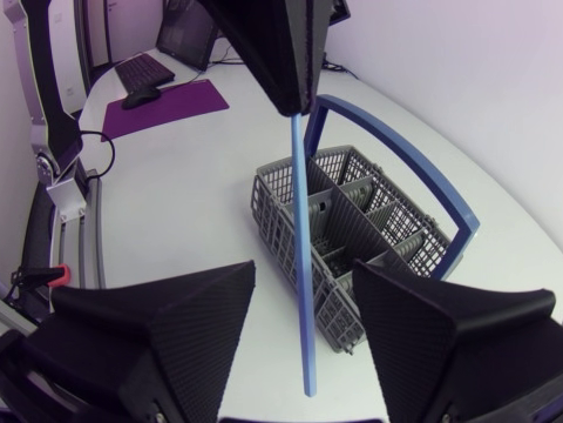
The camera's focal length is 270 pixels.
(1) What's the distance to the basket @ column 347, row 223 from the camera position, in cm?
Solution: approx. 30.5 cm
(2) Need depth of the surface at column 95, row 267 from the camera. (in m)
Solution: approx. 0.295 m
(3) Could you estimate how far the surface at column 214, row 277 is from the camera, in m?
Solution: approx. 0.088 m
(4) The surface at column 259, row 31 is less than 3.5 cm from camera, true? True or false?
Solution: false
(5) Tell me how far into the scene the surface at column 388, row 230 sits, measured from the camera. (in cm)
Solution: approx. 32.8 cm
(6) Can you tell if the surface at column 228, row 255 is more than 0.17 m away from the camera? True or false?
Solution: true
